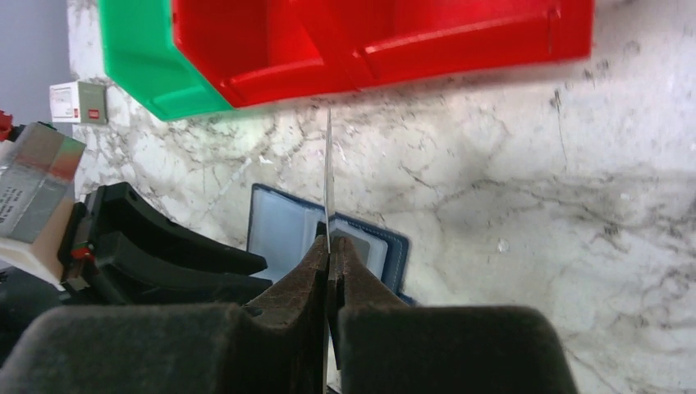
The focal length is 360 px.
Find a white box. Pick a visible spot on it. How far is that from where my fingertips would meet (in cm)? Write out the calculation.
Where the fingertips would meet: at (334, 243), depth: about 14.9 cm
White box: at (78, 106), depth: about 47.5 cm
Ahead = object depth - fingertip depth = 47.5 - 14.9 = 32.6 cm
Right of the fingertips: about -36.1 cm
Down from the fingertips: about -14.4 cm
Straight-line distance = sqrt(ahead^2 + right^2 + down^2) = sqrt(32.6^2 + (-36.1)^2 + (-14.4)^2) = 50.7 cm
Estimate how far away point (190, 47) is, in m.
0.24
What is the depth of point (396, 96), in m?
0.24
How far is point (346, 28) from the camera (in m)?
0.18
